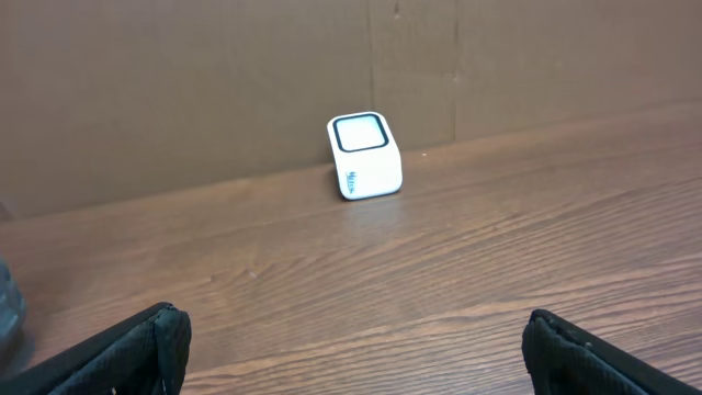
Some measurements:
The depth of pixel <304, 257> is 410 mm.
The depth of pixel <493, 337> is 289 mm.
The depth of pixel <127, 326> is 77 mm.
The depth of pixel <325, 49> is 558 mm.
